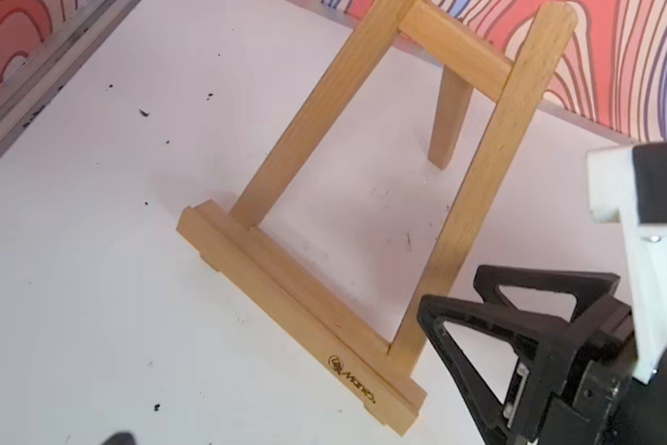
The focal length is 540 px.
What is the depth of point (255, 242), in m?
0.36
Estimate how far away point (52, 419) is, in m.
0.32
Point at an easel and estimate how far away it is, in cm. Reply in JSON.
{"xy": [371, 364], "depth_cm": 33.2}
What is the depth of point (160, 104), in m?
0.46
